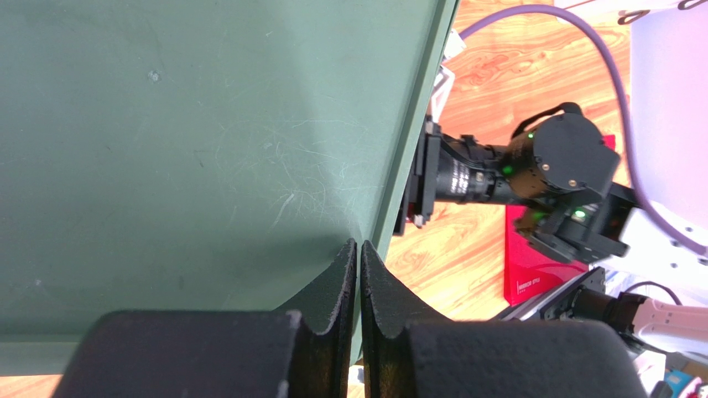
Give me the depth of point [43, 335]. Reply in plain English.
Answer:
From the viewpoint of this photo, point [43, 335] is 10.3 centimeters away.
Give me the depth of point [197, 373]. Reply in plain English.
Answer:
From the viewpoint of this photo, point [197, 373] is 3.0 centimeters away.
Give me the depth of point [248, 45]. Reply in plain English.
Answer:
From the viewpoint of this photo, point [248, 45] is 12.2 centimeters away.
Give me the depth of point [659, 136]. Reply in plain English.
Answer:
From the viewpoint of this photo, point [659, 136] is 70.8 centimeters away.
